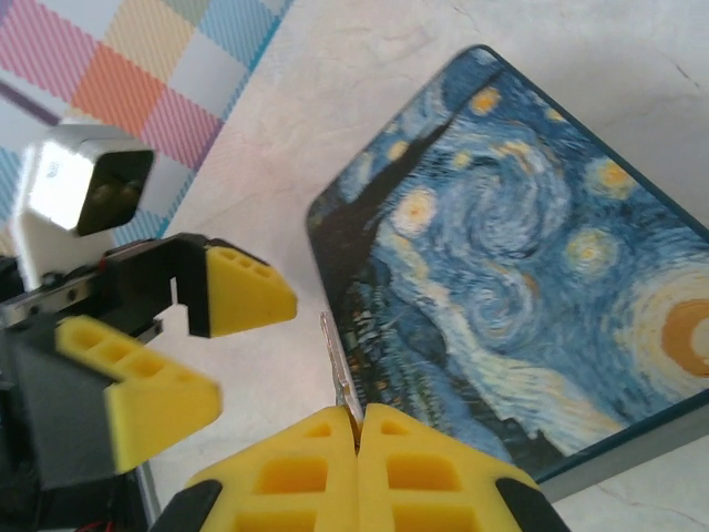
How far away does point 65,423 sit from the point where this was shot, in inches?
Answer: 5.9
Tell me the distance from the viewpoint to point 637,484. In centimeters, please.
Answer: 16.6
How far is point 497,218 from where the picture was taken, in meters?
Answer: 0.162
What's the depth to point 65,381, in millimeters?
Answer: 145
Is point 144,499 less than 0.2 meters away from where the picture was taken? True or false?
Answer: false
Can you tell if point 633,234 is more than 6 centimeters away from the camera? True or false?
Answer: true
